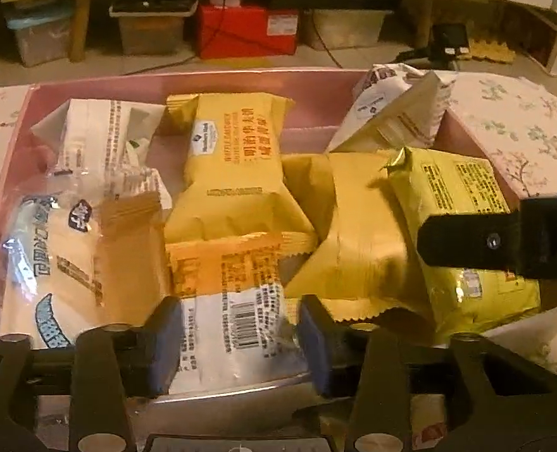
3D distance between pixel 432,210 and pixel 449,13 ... 47.0 inches
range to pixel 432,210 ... 7.2 inches
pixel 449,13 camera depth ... 45.1 inches
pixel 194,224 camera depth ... 8.1 inches
